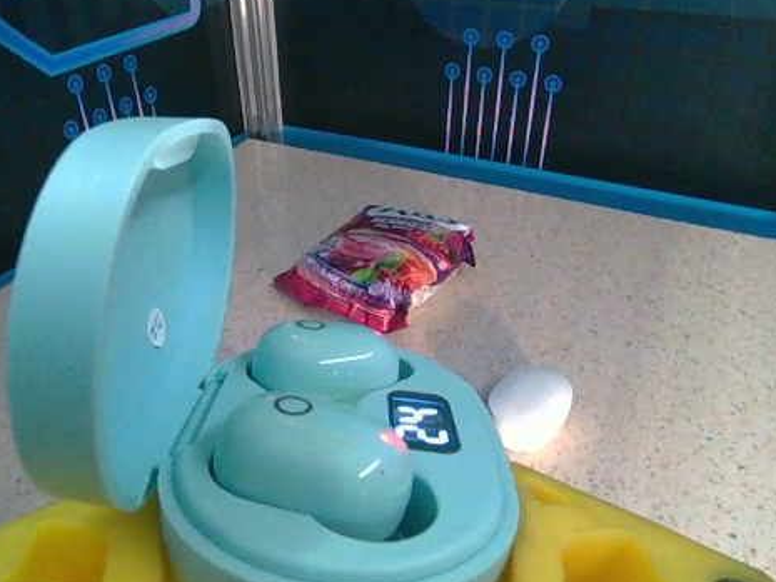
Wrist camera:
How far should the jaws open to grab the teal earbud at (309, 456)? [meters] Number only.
0.012

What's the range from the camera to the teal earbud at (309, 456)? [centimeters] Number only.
6.1

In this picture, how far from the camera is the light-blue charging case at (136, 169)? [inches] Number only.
2.2

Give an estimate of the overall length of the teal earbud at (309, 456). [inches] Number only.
0.8

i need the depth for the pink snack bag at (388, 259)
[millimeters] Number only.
480

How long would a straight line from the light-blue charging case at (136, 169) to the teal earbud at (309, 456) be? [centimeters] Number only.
3.1

